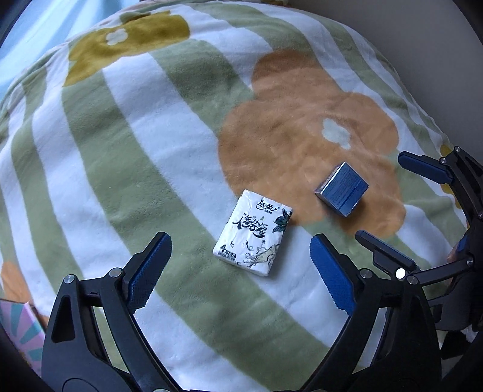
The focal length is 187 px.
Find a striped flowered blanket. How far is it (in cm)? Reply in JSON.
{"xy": [151, 157], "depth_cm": 16.5}
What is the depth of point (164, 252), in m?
0.098
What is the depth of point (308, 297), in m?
0.141
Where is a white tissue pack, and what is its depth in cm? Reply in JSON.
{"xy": [254, 234], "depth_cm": 14.0}
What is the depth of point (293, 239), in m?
0.161
